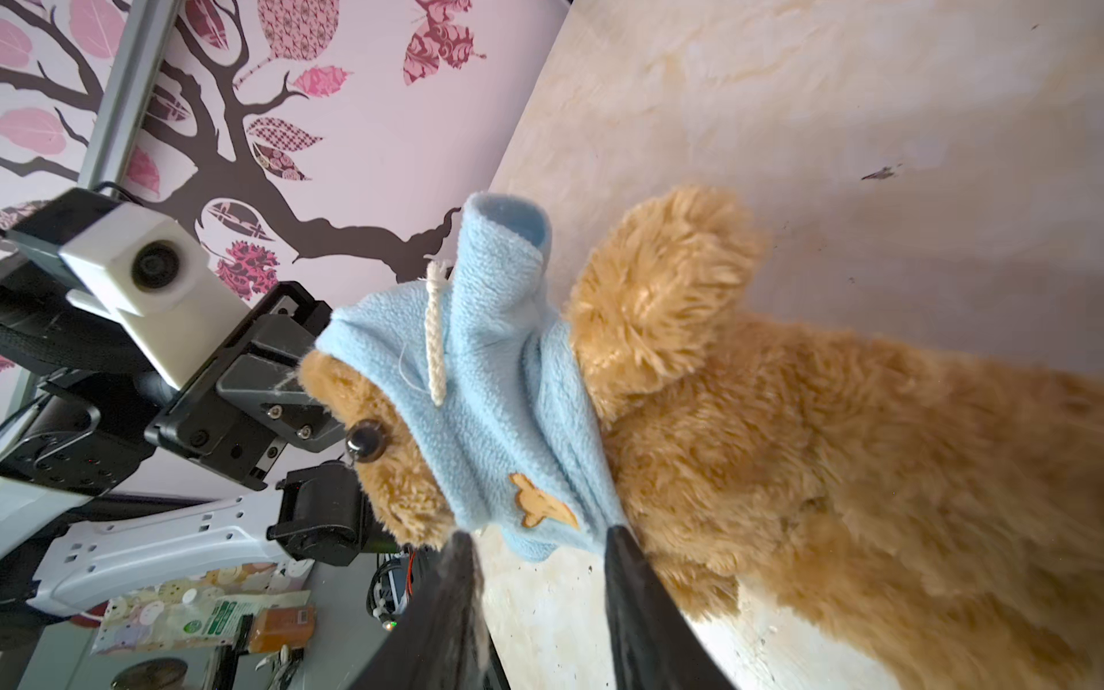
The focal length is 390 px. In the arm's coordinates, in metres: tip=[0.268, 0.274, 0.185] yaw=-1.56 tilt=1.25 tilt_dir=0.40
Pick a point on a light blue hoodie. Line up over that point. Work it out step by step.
Light blue hoodie: at (502, 370)
Going straight down, the gripper lands at: (696, 565)
Gap right in the image ≈ -0.017 m
Gap up in the image ≈ 0.054 m
Image right, in the arm's axes = (cos(yaw), sin(yaw)) = (cos(-1.56), sin(-1.56)) = (0.011, -1.000)
Image up, in the arm's axes = (-sin(yaw), cos(yaw)) = (1.000, 0.011)
Move = gap right × image right + gap up × image up = -0.017 × (0.011, -1.000) + 0.054 × (1.000, 0.011) = (0.054, 0.018) m
New position = tip + move = (0.268, 0.274) + (0.054, 0.018) = (0.322, 0.292) m
Distance to move = √(0.054² + 0.018²) = 0.057 m
Lined up to begin with (within 0.02 m)? 0.057 ≥ 0.02, so no
